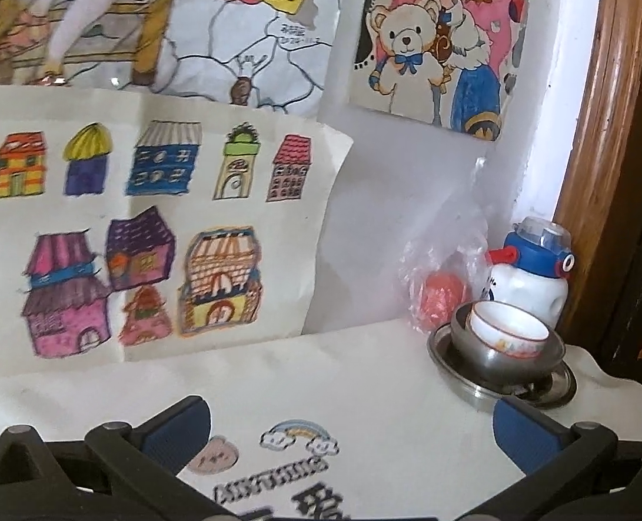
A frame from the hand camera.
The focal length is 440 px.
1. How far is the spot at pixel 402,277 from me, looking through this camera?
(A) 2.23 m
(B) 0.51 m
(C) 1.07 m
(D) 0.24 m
(B) 0.51 m
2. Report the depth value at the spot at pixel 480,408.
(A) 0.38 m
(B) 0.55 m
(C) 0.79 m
(A) 0.38 m
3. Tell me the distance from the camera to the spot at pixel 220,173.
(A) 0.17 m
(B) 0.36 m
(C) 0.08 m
(B) 0.36 m
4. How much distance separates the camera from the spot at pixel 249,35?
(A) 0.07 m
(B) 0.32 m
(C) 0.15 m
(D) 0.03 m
(B) 0.32 m
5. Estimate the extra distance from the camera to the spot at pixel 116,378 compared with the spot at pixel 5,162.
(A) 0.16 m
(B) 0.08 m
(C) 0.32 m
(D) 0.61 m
(B) 0.08 m
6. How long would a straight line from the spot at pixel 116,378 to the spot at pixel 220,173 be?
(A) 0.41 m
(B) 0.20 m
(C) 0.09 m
(B) 0.20 m
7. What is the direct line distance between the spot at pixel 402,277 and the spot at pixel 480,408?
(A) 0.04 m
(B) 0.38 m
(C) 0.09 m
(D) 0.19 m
(D) 0.19 m
